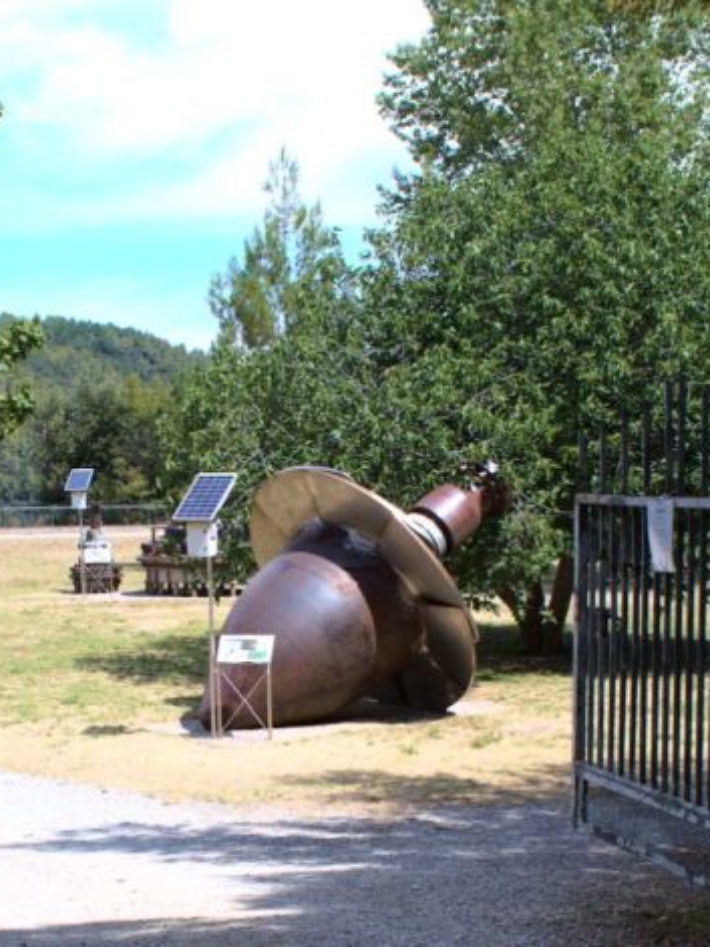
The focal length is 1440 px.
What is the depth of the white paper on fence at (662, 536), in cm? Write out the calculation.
Endpoints: (659, 498), (661, 573)
True span ≈ 32.3 cm
Span in the image = √((661 − 659)² + (573 − 498)²) = 75 px
Distance = focal length × true span ÷ span in the image = 1440 × 32.3 ÷ 75 = 620.2 cm
